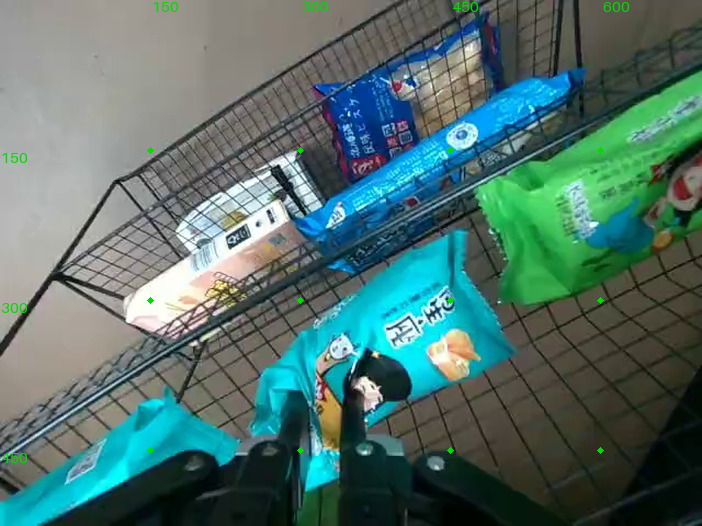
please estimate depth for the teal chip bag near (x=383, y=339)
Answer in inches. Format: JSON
{"estimate_in": 5.9}

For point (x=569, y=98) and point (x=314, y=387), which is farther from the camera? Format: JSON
{"estimate": "point (x=569, y=98)"}

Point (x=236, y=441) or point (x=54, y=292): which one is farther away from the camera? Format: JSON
{"estimate": "point (x=54, y=292)"}

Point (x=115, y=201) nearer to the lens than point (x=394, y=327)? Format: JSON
{"estimate": false}

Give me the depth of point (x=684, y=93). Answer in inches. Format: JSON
{"estimate_in": 5.4}

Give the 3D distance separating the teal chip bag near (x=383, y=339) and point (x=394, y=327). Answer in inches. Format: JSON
{"estimate_in": 0.2}

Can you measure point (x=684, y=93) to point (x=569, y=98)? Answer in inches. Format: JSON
{"estimate_in": 6.3}

